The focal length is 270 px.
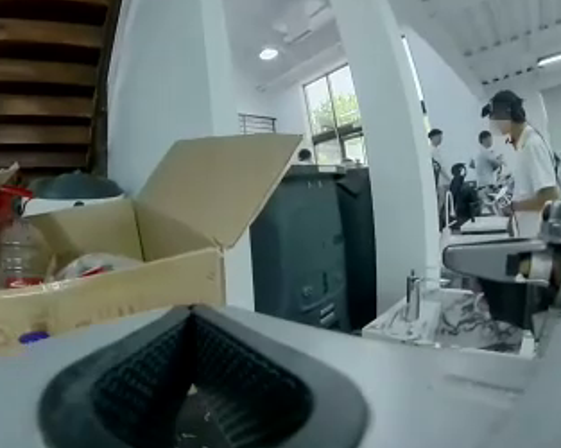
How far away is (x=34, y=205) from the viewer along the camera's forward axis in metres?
0.830

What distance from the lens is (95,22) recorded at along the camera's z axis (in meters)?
1.063

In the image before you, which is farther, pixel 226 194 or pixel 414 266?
pixel 414 266

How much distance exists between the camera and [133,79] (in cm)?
125.3

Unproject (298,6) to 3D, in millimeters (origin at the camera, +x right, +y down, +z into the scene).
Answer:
(633, -4062, 4350)

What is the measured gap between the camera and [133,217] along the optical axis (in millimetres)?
824

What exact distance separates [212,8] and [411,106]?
3.053ft

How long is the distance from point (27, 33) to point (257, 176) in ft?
5.327

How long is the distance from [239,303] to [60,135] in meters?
1.842

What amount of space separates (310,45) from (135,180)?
5814 mm

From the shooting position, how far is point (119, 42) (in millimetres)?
1449

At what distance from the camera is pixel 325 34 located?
5.269 m

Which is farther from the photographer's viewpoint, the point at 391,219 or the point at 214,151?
the point at 391,219

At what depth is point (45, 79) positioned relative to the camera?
1068 millimetres

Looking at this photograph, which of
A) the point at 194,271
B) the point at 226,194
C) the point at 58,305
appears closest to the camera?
the point at 58,305

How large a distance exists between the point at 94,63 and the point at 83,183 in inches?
38.51

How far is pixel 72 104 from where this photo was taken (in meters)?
1.356

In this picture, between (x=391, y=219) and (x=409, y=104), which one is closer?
(x=409, y=104)

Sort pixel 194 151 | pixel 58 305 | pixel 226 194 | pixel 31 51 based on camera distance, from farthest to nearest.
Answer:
pixel 31 51
pixel 194 151
pixel 226 194
pixel 58 305

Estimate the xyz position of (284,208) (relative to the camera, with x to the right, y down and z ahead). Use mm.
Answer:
(14, -55, 1026)

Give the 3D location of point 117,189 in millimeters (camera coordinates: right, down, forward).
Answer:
(-784, -156, 1145)

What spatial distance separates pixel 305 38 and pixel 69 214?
6.303 metres

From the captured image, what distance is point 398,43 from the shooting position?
1.185m
